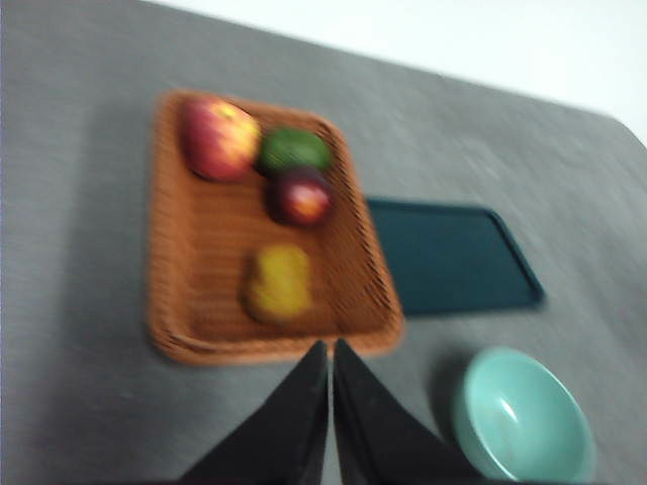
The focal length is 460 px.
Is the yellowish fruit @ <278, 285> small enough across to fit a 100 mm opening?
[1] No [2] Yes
[2] Yes
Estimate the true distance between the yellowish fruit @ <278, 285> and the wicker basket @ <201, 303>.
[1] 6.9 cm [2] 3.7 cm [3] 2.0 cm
[1] 6.9 cm
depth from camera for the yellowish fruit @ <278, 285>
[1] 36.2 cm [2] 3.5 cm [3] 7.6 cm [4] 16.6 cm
[1] 36.2 cm
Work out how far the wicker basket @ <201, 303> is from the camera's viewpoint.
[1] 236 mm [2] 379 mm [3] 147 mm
[2] 379 mm
